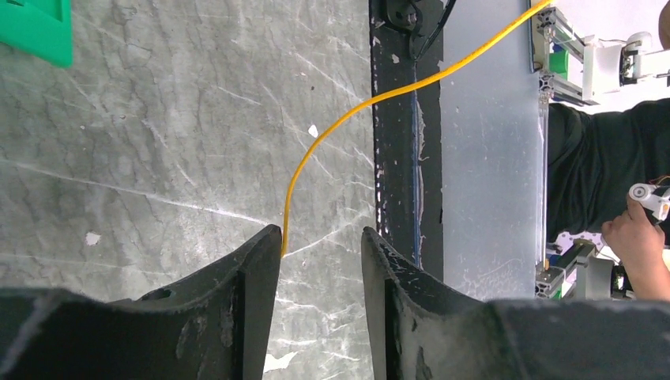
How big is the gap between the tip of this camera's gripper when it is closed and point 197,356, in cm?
9.2

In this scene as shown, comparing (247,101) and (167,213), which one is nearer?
(167,213)

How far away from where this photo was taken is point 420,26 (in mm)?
337

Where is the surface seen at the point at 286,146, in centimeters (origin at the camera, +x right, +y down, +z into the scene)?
(-3.5, -3.3, 25.1)

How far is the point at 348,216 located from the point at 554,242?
1014mm

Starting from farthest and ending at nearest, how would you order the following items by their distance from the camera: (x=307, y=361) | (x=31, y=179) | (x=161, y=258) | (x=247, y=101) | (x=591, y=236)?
(x=591, y=236), (x=307, y=361), (x=247, y=101), (x=161, y=258), (x=31, y=179)

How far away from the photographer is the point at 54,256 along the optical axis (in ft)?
0.528

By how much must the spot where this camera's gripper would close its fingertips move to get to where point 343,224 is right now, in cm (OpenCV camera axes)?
(1.4, 1.0, 14.8)

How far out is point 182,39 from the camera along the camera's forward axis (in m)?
0.197

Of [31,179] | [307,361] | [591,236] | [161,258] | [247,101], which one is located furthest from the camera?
[591,236]

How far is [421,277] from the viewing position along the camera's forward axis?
9.0 centimetres

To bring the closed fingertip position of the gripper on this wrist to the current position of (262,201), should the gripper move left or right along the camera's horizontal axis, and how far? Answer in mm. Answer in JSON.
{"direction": "left", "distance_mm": 44}

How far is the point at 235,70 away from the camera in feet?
0.722

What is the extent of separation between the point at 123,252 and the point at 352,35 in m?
0.240

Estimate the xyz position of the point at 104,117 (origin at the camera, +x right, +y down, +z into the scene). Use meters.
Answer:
(-0.117, -0.038, 0.172)

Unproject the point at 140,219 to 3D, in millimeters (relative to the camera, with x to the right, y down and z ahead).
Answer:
(-106, 15, 186)

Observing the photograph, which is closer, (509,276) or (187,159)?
(187,159)

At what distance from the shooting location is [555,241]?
3.445 feet

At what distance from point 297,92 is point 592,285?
96.4 cm

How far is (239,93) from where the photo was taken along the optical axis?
0.223m

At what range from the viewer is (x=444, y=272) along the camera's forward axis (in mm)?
420

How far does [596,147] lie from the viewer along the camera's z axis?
3.182 ft

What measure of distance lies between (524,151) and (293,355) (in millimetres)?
547

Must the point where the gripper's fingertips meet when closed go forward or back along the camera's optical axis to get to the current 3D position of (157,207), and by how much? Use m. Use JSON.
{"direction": "forward", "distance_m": 0.043}

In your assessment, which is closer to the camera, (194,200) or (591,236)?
(194,200)

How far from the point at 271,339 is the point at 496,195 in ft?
1.378

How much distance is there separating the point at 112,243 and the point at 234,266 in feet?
0.397
